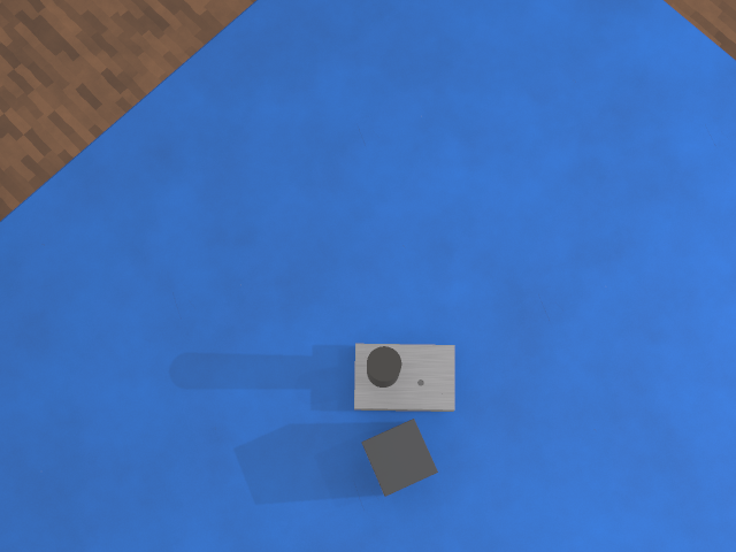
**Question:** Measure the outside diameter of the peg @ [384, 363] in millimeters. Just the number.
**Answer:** 22

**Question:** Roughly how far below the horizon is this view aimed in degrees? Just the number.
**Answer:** 77

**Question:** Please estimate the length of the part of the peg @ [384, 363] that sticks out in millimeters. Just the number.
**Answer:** 41

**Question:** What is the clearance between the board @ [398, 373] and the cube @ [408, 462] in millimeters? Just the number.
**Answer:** 7

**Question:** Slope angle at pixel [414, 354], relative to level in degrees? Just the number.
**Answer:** 0

